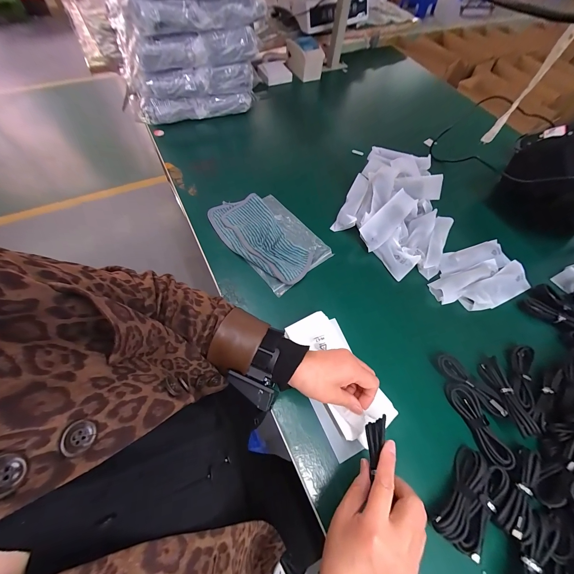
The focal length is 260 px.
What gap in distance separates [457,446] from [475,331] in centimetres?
19.7

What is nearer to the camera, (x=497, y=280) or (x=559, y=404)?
(x=559, y=404)

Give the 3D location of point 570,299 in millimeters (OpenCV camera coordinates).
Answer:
(535, 24, 486)

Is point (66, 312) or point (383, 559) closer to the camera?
point (66, 312)

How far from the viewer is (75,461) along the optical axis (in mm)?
148

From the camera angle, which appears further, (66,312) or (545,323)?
(545,323)

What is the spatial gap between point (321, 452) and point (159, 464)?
243 millimetres

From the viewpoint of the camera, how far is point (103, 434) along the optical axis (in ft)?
0.534

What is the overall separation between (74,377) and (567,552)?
0.538 metres

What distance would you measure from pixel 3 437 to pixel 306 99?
0.960m

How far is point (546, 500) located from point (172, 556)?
0.439 m

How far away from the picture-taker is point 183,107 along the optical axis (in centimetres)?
65.8

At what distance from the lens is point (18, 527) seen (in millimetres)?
128

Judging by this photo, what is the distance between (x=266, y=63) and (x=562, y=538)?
1.190 metres

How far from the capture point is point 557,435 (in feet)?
1.177

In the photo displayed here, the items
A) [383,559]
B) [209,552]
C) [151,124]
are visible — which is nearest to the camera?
[209,552]

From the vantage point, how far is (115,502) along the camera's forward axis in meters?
0.157

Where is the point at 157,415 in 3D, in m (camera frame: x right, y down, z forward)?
(-0.098, 0.097, 0.195)

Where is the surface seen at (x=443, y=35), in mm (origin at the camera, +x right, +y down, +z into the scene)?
(1191, -1917, 1963)

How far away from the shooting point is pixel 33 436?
138 millimetres

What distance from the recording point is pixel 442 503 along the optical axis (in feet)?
1.070

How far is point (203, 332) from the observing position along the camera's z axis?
0.320 metres

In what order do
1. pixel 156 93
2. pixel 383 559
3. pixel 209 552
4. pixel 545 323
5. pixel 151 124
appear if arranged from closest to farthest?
pixel 209 552
pixel 383 559
pixel 545 323
pixel 156 93
pixel 151 124
